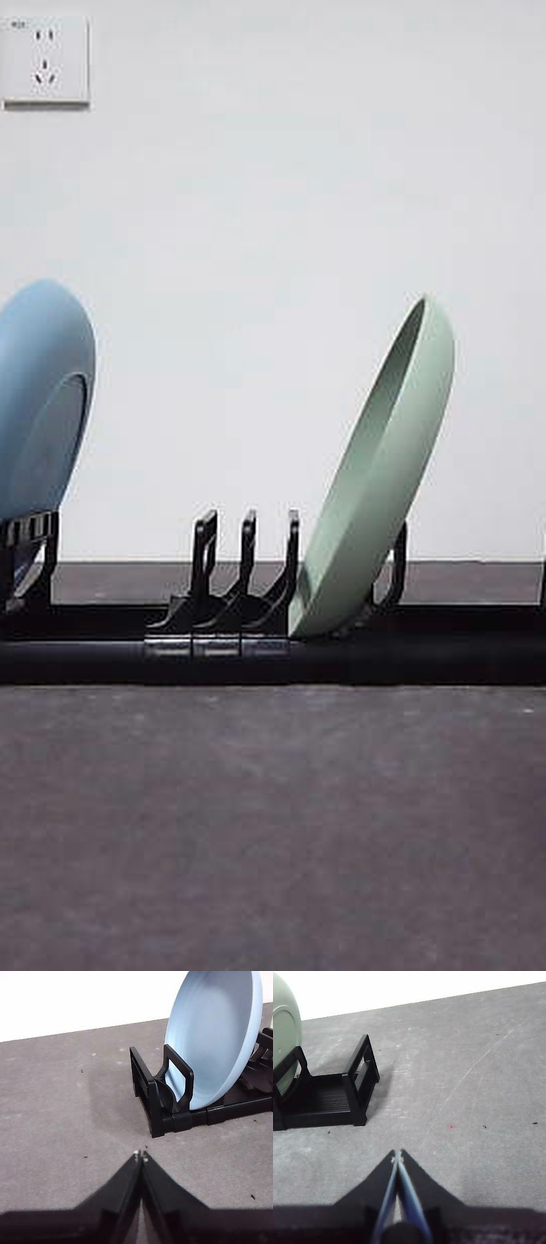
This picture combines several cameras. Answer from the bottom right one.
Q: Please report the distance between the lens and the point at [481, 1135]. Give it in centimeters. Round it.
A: ~29 cm
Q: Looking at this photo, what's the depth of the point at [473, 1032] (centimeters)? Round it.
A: ~50 cm
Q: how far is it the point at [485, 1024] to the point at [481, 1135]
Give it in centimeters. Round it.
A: ~31 cm
